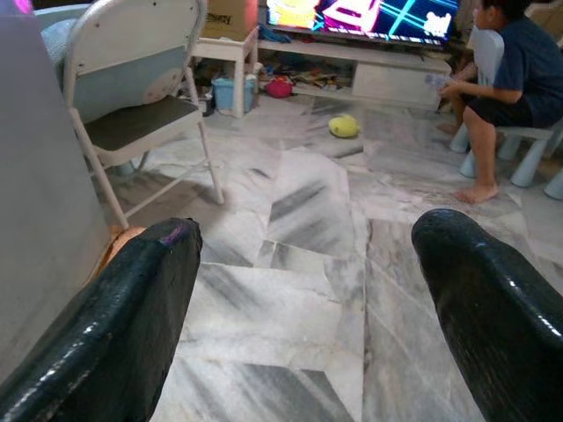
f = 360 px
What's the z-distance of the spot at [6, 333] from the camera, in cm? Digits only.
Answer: 55.8
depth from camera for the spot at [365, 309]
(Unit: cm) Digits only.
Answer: 106.6
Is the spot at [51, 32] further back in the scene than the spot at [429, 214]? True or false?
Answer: true
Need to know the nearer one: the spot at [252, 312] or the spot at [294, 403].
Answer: spot at [294, 403]
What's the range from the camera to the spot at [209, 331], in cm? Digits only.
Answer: 97.2
